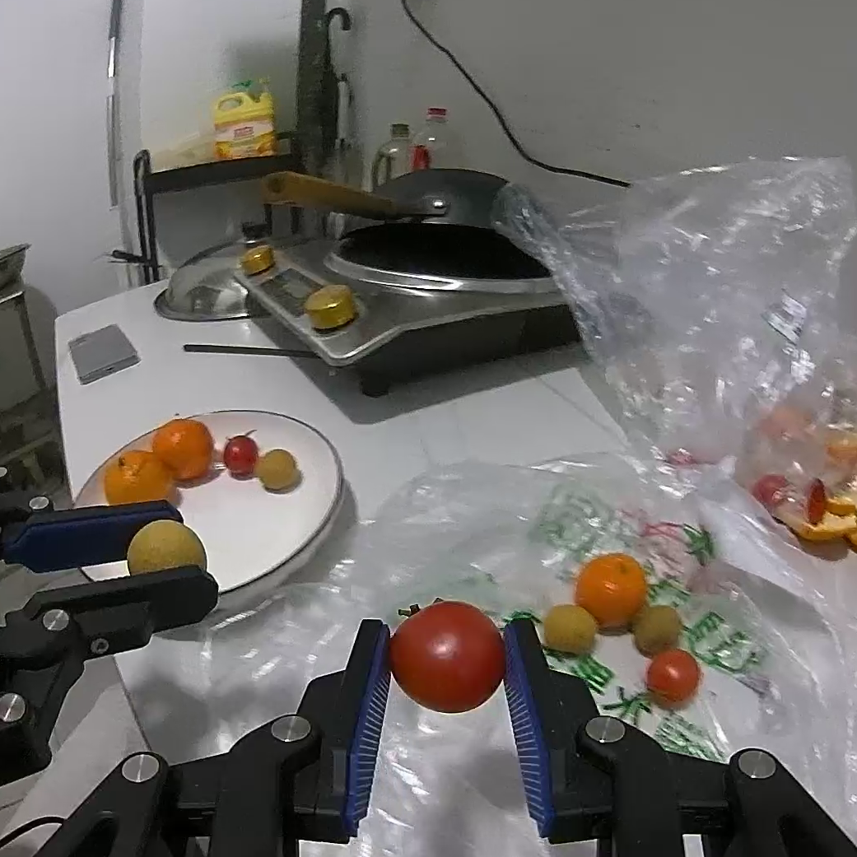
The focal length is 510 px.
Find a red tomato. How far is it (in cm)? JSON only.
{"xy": [447, 667], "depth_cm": 11.0}
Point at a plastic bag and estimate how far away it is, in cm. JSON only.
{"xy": [617, 537], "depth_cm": 29.2}
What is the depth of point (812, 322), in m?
0.28
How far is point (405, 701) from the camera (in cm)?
22.0
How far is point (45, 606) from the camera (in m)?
0.10
